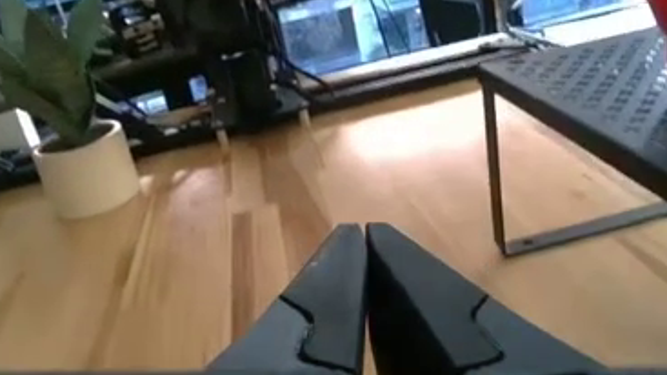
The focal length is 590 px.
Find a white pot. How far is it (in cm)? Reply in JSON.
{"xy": [88, 175], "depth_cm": 60.3}
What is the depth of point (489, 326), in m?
0.066
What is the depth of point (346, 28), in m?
3.669
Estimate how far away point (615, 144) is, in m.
0.234
